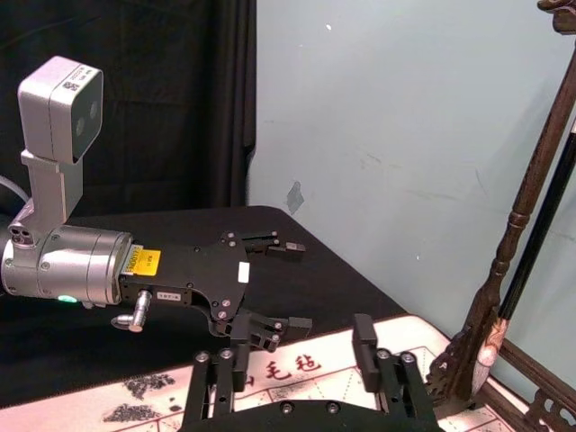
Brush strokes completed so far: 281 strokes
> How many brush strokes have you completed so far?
281 strokes
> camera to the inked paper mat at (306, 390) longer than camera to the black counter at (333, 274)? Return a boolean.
false
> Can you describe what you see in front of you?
I see a silver and black robot arm with a gripper over a black-covered table, a pale mat with red Chinese characters and dark ink marks, and a carved wooden stand with a brush hanging on it against a pale wall.
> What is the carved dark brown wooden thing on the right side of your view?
It's a stand for hanging brushes.
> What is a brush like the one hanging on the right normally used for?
It's normally used for calligraphy or ink painting.
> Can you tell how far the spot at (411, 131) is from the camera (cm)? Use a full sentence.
The distance from the camera to the spot at (411, 131) is 45.9 centimetres.
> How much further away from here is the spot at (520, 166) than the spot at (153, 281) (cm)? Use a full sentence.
Seen from the camera, the spot at (520, 166) lies further off than the spot at (153, 281) by about 8.3 centimetres.
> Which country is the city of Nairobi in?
Kenya
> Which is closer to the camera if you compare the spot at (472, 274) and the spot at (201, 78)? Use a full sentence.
Of the spot at (472, 274) and the spot at (201, 78), the lower depth value goes to the spot at (472, 274).
